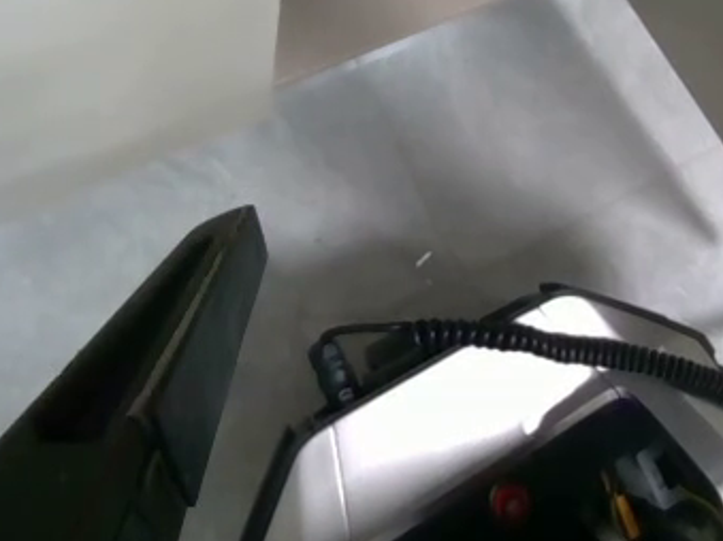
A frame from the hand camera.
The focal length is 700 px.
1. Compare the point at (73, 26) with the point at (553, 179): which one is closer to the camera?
the point at (73, 26)
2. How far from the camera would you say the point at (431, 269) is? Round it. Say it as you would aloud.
seventy-four centimetres
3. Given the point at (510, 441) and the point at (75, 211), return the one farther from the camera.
the point at (75, 211)
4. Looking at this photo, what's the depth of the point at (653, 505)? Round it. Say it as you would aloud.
fifty centimetres
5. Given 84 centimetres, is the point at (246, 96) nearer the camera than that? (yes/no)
yes
